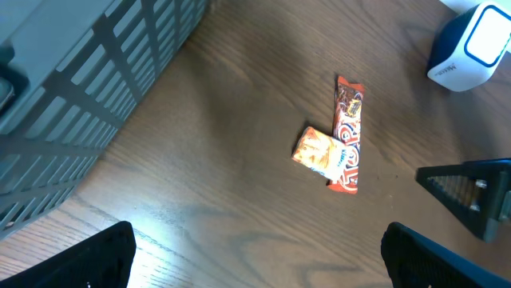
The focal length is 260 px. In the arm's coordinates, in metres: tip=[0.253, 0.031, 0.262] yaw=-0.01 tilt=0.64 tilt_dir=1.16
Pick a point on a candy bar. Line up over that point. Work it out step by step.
Candy bar: pixel (350, 131)
Spot straight below the gripper: (201, 193)
Error right in the image ~ 0.220 m
Error up in the image ~ 0.094 m
Image right, in the arm's axes = (cos(yaw), sin(yaw)) = (cos(-0.01), sin(-0.01)) = (1.000, -0.010)
Image up, in the arm's axes = (-sin(yaw), cos(yaw)) = (0.010, 1.000)
Move = error right * image right + error up * image up = 0.220 * (1.000, -0.010) + 0.094 * (0.010, 1.000) = (0.221, 0.092) m
New position = tip + move = (0.253, 0.031) + (0.221, 0.092) = (0.474, 0.123) m
Length of the move = sqrt(0.221**2 + 0.092**2) = 0.239 m
Lined up before the move (within 0.02 m)? 0.239 >= 0.02, so no
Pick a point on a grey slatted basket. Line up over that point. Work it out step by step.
Grey slatted basket: pixel (72, 95)
Spot straight below the gripper: (201, 193)
Error right in the image ~ -0.096 m
Error up in the image ~ 0.072 m
Image right, in the arm's axes = (cos(yaw), sin(yaw)) = (cos(-0.01), sin(-0.01)) = (1.000, -0.010)
Image up, in the arm's axes = (-sin(yaw), cos(yaw)) = (0.010, 1.000)
Move = error right * image right + error up * image up = -0.096 * (1.000, -0.010) + 0.072 * (0.010, 1.000) = (-0.095, 0.073) m
New position = tip + move = (0.253, 0.031) + (-0.095, 0.073) = (0.158, 0.104) m
Length of the move = sqrt((-0.095)**2 + 0.073**2) = 0.120 m
Lined up before the move (within 0.02 m)? 0.120 >= 0.02, so no
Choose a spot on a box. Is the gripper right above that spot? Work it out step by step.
Box: pixel (320, 152)
Spot straight below the gripper: (201, 193)
Error right in the image ~ 0.163 m
Error up in the image ~ 0.060 m
Image right, in the arm's axes = (cos(yaw), sin(yaw)) = (cos(-0.01), sin(-0.01)) = (1.000, -0.010)
Image up, in the arm's axes = (-sin(yaw), cos(yaw)) = (0.010, 1.000)
Move = error right * image right + error up * image up = 0.163 * (1.000, -0.010) + 0.060 * (0.010, 1.000) = (0.164, 0.058) m
New position = tip + move = (0.253, 0.031) + (0.164, 0.058) = (0.417, 0.089) m
Length of the move = sqrt(0.164**2 + 0.058**2) = 0.174 m
Lined up (within 0.02 m)? 0.174 >= 0.02, so no
